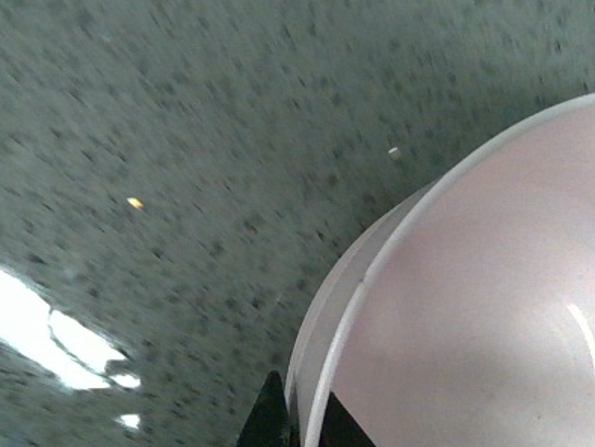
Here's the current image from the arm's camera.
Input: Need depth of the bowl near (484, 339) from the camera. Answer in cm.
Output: Approximately 14.0 cm.
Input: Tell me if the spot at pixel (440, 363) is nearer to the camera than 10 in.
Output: Yes.
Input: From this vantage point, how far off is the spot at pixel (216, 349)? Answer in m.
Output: The spot at pixel (216, 349) sits about 0.135 m away.
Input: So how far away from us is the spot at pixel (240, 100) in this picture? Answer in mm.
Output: That's 138 mm.
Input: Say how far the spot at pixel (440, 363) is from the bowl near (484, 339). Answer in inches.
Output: I get 0.5 in.
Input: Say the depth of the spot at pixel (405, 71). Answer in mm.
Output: Roughly 146 mm.
